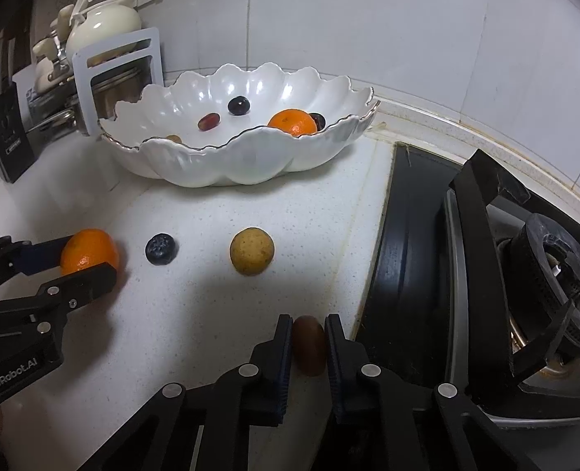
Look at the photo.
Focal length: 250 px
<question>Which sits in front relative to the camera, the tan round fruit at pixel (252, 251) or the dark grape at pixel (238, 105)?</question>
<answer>The tan round fruit.</answer>
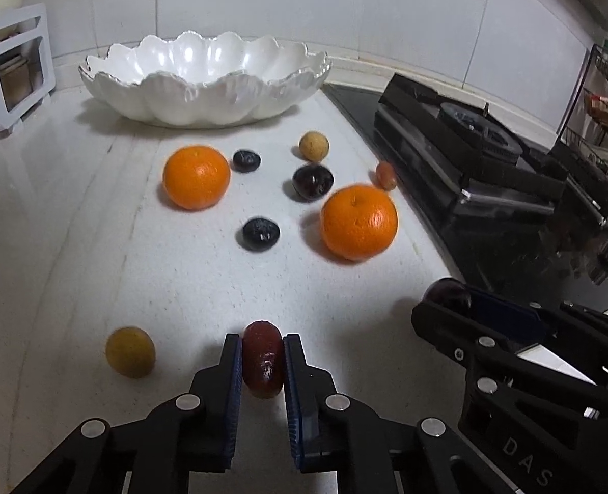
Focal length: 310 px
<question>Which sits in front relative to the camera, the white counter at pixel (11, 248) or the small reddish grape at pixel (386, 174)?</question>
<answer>The white counter.</answer>
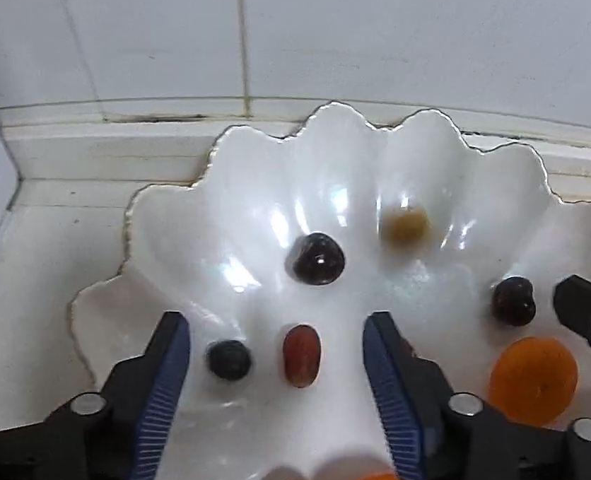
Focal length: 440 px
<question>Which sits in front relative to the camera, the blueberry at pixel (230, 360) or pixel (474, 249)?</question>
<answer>The blueberry at pixel (230, 360).</answer>
